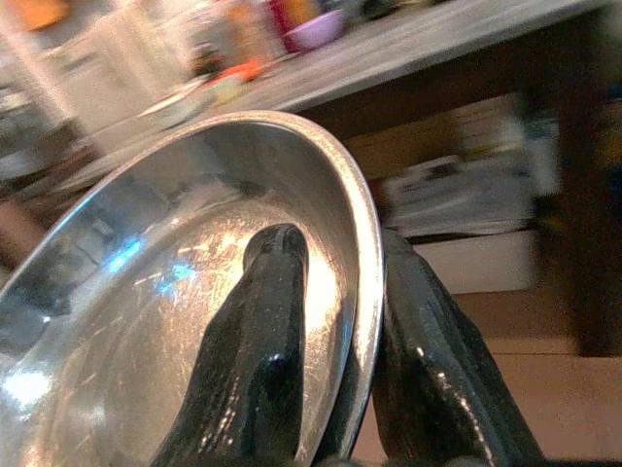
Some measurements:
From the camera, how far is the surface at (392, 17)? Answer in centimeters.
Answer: 94.2
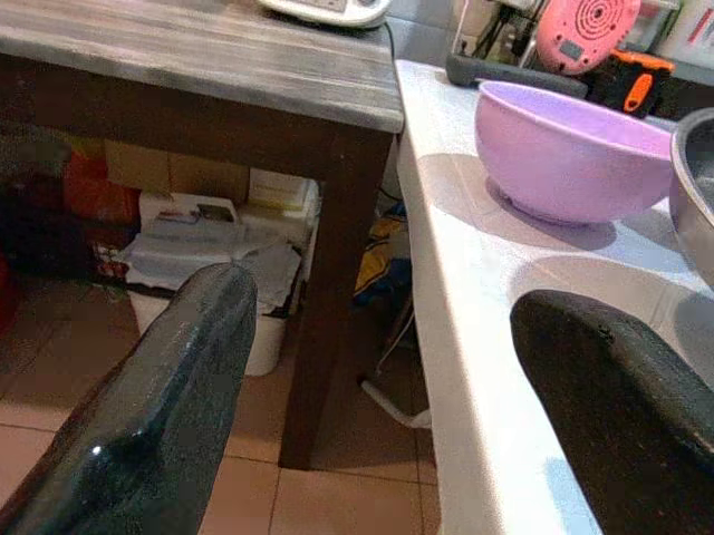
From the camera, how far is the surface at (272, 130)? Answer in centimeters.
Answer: 44.9
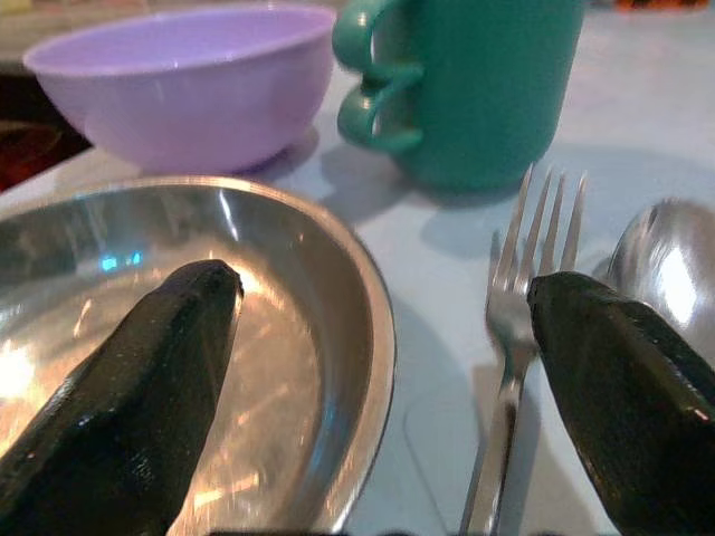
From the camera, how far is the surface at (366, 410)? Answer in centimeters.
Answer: 8.3
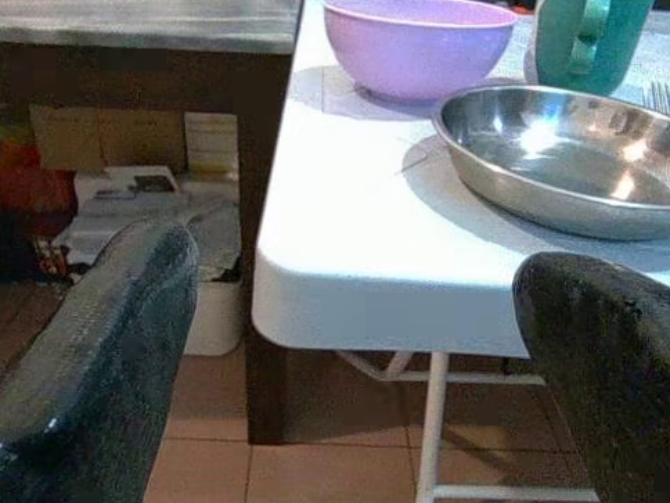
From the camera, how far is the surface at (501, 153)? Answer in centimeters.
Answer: 33.3
